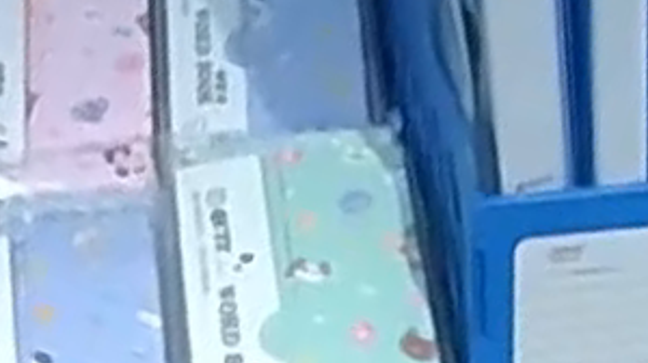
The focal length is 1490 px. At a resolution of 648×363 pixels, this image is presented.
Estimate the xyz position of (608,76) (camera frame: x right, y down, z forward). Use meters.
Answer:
(0.082, -0.030, 0.427)

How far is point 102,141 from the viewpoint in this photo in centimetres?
56.7

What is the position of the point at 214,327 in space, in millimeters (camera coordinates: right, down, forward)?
(-34, 45, 467)

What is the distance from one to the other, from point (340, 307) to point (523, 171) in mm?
76

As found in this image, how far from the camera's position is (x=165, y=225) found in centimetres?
50.2

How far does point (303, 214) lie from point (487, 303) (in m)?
0.075

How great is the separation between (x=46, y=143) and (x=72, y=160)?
0.019 meters

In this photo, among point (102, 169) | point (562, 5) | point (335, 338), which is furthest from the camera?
point (102, 169)

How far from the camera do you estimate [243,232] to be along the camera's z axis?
1.585 feet

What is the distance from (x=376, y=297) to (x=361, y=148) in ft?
0.190

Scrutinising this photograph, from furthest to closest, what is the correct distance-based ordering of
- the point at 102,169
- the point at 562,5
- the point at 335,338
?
the point at 102,169, the point at 335,338, the point at 562,5

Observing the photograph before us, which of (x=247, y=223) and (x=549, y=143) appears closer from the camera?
(x=549, y=143)

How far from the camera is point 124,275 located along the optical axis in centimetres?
49.5

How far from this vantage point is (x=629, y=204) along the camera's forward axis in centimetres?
43.5

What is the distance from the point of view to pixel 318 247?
481mm

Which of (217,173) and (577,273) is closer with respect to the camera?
(577,273)

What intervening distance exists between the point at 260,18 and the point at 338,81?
4.1 centimetres

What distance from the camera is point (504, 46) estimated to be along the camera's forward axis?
16.67 inches

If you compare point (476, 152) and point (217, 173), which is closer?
point (476, 152)

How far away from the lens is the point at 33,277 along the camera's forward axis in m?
0.490

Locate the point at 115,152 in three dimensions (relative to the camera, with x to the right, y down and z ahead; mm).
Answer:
(-77, -11, 555)

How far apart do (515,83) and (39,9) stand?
9.57 inches

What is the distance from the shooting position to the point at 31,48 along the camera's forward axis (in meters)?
0.591
